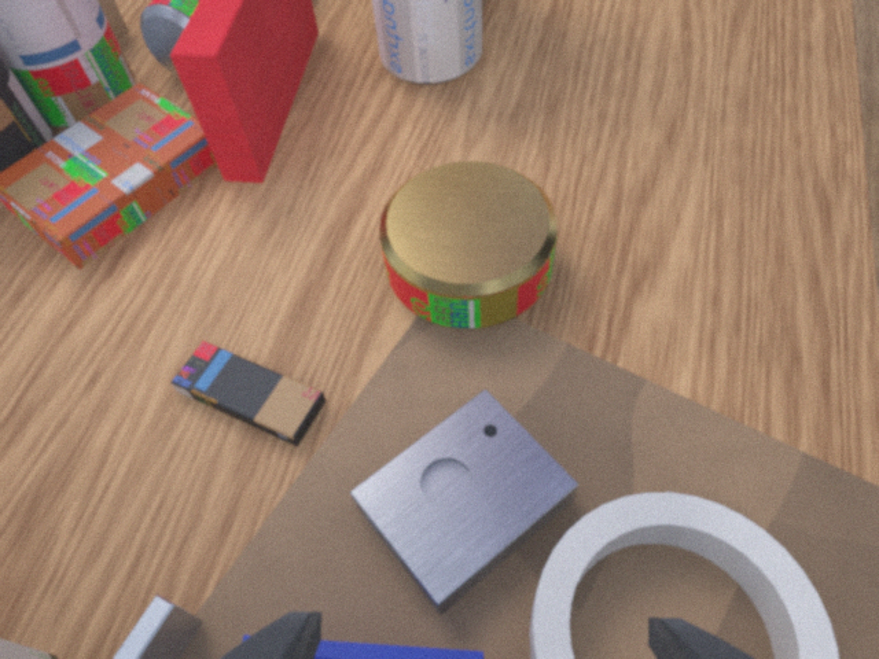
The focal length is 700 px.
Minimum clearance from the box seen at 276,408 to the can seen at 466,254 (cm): 6 cm
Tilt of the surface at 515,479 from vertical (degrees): 90 degrees
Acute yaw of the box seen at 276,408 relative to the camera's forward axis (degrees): 59 degrees
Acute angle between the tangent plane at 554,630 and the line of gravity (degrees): 90 degrees
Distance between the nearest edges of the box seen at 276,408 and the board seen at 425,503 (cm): 4 cm
